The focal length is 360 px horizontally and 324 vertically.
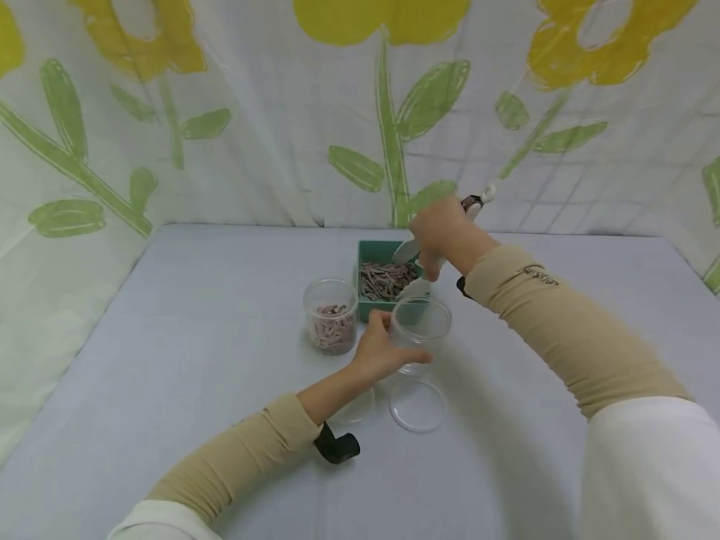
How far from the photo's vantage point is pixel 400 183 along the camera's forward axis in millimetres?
649

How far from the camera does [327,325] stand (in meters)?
0.52

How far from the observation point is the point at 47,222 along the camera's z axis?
45.3 cm

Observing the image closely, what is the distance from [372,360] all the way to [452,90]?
0.42m

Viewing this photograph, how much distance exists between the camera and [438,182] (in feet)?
2.06

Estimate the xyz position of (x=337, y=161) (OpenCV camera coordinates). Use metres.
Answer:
(-0.039, -0.201, 0.591)

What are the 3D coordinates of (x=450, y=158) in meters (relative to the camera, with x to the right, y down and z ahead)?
(0.147, -0.202, 0.596)

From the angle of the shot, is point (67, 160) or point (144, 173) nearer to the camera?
point (67, 160)

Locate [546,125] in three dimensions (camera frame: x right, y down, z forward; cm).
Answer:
(27.2, -23.6, 55.0)

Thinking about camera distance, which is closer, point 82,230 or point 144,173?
point 82,230

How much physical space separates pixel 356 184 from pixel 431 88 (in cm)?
19.5

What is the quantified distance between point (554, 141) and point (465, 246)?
13.34 inches

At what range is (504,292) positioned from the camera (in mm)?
332

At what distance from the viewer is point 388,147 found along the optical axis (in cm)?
59.5

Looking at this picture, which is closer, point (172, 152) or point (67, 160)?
point (67, 160)

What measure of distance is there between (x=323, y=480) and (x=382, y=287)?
310 mm

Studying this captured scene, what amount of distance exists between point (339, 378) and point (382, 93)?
1.423 feet

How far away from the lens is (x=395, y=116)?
0.56m

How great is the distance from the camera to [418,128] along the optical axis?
0.56 m

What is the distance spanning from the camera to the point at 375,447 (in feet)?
1.44

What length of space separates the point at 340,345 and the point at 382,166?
1.103ft
